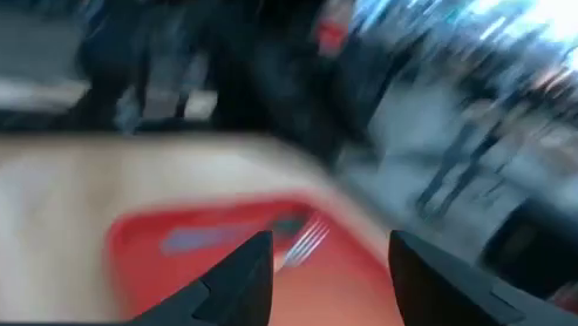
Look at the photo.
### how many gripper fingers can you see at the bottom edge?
Two gripper fingers are visible.

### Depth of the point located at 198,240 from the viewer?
17.7 in

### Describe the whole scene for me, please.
It's a blurry view of a pale tabletop with a red tray or bin on it, holding a few items including something pale with fork-like tines. Two dark gripper fingers show at the bottom edge. The background is dark on the left and greyish on the right, too blurred to make out clearly.

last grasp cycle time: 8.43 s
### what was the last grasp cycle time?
The last grasp cycle took 8.43 s.

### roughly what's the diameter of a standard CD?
About 12 cm

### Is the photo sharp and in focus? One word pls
No

